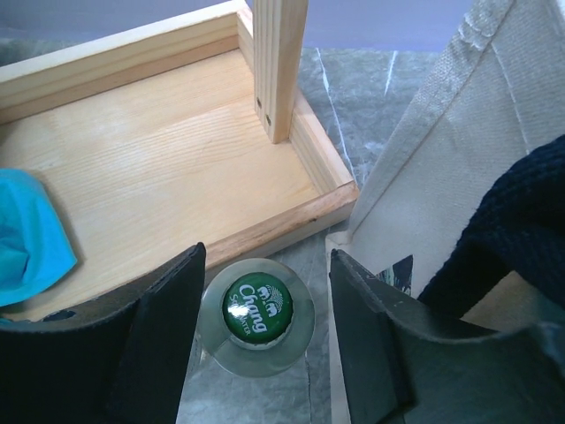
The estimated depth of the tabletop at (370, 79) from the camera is 38.3 centimeters.
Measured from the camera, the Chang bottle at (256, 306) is 12.8 centimeters away.
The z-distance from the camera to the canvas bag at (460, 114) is 11.4 centimeters.
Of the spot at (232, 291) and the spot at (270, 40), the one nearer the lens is the spot at (232, 291).
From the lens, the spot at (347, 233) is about 29.7 centimeters away.
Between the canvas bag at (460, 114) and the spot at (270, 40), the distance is 16.4 centimeters.
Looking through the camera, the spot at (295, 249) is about 31.1 centimeters away.
